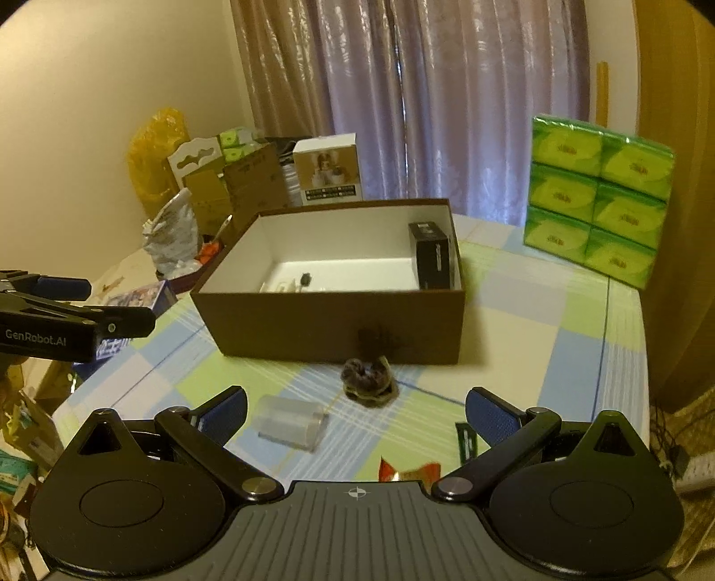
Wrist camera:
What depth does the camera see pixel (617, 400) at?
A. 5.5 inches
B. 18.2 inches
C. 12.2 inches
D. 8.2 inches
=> C
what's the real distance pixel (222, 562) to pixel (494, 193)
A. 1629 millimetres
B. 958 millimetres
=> A
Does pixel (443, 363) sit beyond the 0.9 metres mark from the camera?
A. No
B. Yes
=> A
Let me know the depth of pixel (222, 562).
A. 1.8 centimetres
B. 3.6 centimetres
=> B
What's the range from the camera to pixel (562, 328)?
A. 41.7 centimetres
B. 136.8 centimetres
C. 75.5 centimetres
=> A
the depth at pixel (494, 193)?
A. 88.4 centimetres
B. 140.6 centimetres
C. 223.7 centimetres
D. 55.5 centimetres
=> B
